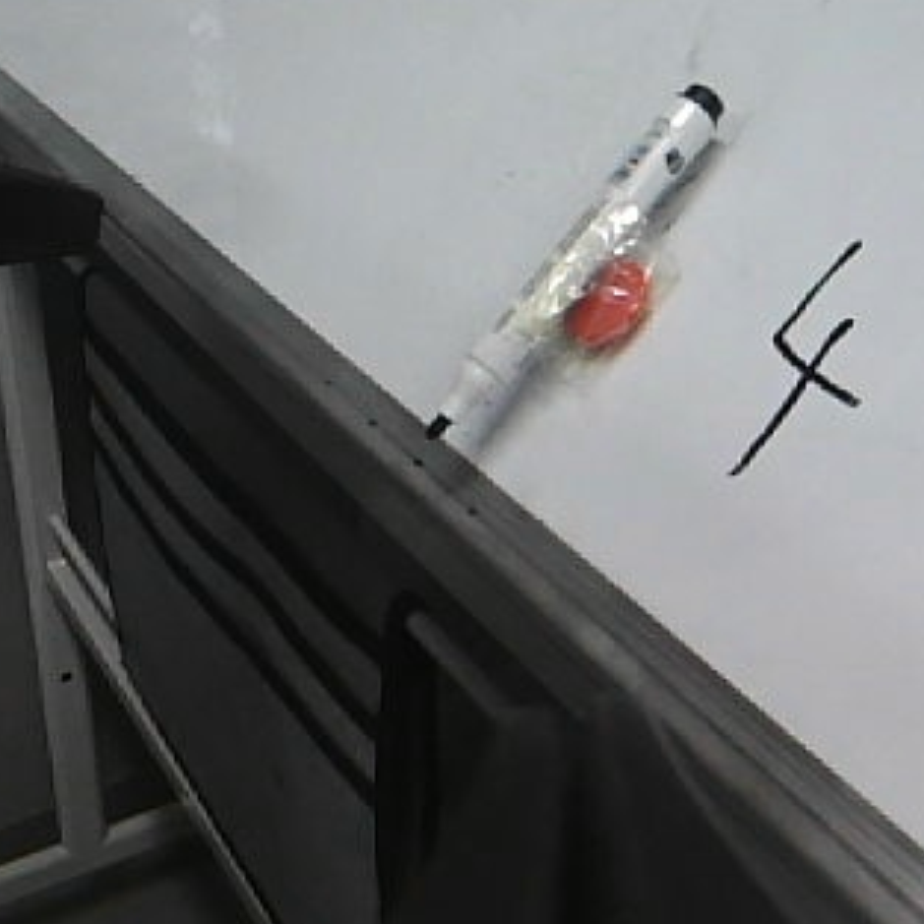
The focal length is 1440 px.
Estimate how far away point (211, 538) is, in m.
0.71
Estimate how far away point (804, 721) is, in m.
0.33
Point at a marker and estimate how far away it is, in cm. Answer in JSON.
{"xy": [662, 157], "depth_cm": 41.8}
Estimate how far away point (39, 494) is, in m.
1.14
